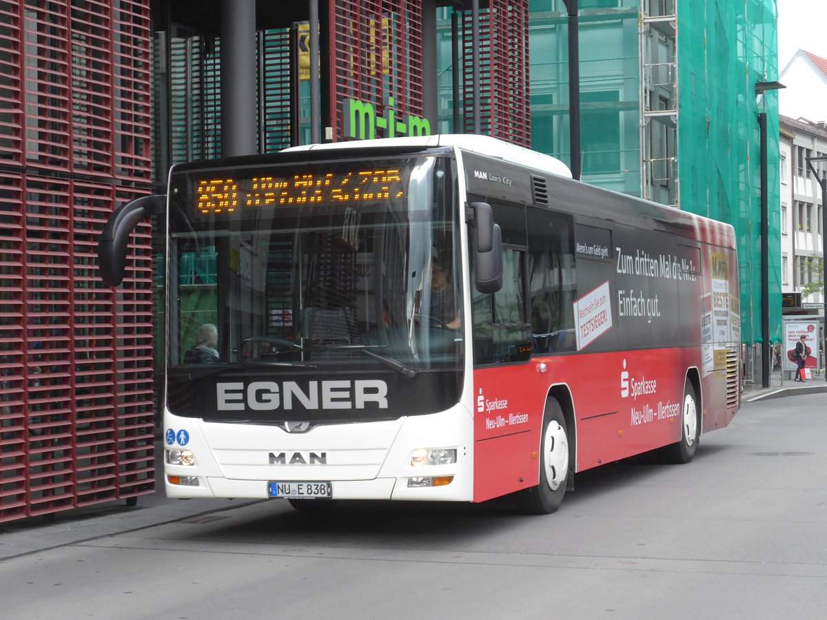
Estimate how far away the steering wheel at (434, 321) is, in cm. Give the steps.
Edges: (413, 322), (447, 322)
Actual span: about 24.0 cm
Span in pixels = 447 - 413 = 34 px
Focal length: about 1290 px
Distance = focal length * actual span / span in pixels = 1290 * 24.0 / 34 = 910.6 cm
